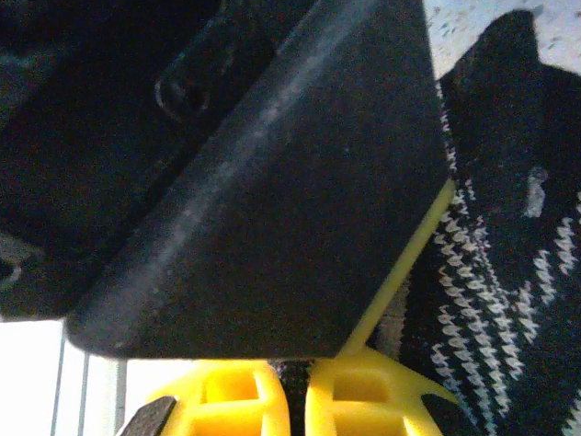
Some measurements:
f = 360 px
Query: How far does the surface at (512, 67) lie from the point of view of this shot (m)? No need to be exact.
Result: I'd say 0.10 m.
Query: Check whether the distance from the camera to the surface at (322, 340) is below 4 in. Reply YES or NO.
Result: YES
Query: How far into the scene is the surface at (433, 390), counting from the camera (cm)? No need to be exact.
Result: 6 cm.
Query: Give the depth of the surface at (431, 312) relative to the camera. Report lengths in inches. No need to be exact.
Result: It's 4 in away.
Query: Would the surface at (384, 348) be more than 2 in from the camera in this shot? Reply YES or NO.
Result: YES
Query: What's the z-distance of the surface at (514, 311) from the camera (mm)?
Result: Somewhere near 83 mm.
